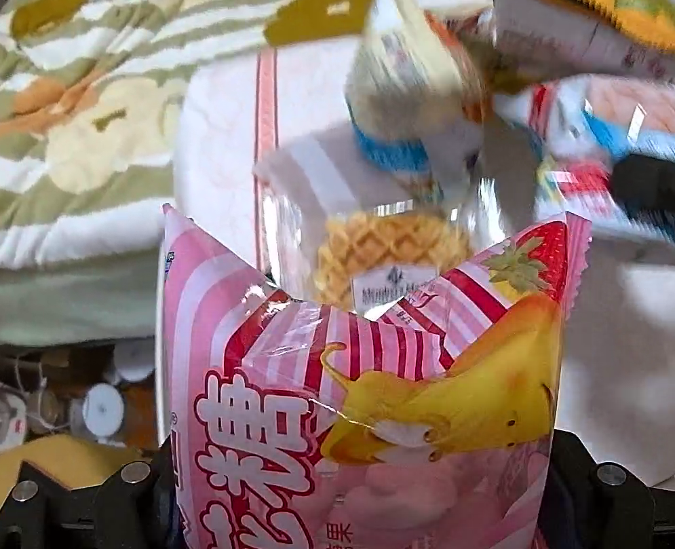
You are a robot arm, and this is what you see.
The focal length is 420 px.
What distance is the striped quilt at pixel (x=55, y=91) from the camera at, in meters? 0.628 m
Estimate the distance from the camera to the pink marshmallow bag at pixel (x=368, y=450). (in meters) 0.067 m
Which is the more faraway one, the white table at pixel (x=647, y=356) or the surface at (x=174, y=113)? The surface at (x=174, y=113)
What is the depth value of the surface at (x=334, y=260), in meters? 0.211 m
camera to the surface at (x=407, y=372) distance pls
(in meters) 0.073 m
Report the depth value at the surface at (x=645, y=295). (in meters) 0.221 m
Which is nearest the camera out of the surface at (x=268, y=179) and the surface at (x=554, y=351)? The surface at (x=554, y=351)
